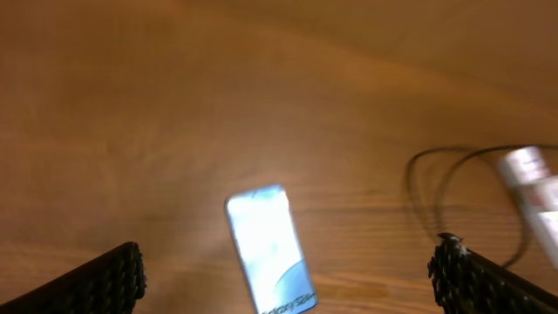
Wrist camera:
In the left-right direction, how far is the phone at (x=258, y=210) from the fingers, in centimetres? Count right as positive.
-2.7
With 9 cm more along my pointing direction, would I still be short of the phone? (Y/N)
Y
